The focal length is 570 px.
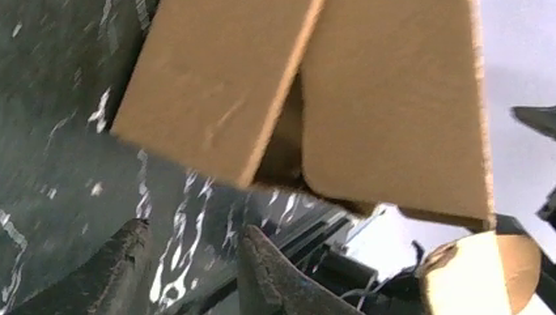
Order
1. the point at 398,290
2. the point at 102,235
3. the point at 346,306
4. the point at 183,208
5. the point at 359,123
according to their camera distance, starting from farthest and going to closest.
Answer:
the point at 398,290
the point at 183,208
the point at 102,235
the point at 359,123
the point at 346,306

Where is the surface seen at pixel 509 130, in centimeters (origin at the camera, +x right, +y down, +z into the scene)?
(28.6, -3.4, 75.1)

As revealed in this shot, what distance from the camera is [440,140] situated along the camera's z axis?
0.676 feet

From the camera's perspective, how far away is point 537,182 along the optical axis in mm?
753

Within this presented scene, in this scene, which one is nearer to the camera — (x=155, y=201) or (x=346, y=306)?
(x=346, y=306)

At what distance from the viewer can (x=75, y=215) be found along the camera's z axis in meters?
0.218

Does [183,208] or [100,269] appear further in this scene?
[183,208]

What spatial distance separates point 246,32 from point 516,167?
0.641 m

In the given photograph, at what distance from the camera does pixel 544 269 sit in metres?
0.443

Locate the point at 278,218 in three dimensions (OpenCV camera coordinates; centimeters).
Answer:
(-0.1, 4.8, 44.7)

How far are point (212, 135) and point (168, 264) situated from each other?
133 millimetres

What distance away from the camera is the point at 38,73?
0.575 ft

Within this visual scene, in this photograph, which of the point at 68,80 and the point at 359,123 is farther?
the point at 359,123

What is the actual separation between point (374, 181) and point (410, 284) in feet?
1.067

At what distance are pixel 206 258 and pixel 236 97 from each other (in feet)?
0.579

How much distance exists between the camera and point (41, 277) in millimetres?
212

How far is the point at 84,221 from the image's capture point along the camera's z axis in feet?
0.742

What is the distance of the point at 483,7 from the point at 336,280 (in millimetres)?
399

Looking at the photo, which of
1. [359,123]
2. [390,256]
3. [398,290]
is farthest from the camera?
[390,256]

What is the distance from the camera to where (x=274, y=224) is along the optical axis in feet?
1.470

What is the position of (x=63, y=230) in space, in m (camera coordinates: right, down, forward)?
(-0.085, 0.029, 0.215)

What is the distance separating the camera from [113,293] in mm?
90

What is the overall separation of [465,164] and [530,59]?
58.4cm
